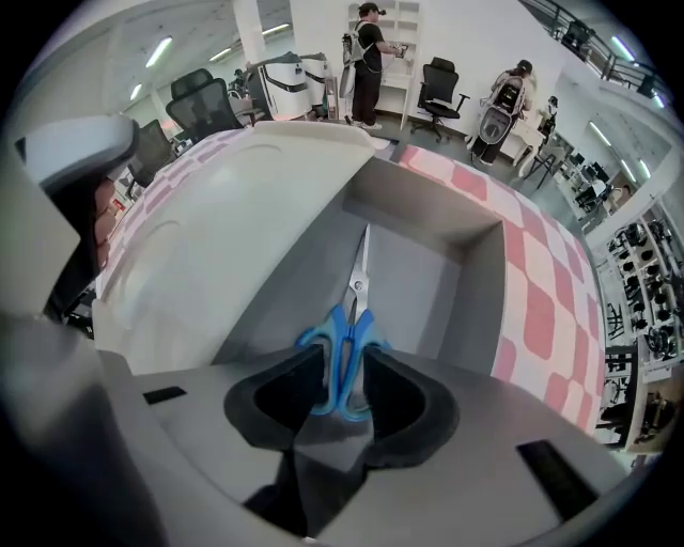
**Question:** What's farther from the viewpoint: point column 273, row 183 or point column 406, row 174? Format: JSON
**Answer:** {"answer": "point column 406, row 174"}

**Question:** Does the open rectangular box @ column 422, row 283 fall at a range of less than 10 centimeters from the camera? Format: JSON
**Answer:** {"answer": false}

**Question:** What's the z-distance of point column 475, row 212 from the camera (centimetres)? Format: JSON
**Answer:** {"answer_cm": 10.4}

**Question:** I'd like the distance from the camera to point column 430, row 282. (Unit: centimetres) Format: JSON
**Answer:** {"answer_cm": 13.1}

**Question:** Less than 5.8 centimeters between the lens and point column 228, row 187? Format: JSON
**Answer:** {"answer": false}

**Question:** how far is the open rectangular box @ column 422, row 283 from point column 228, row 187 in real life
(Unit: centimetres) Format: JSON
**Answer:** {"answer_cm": 17.1}

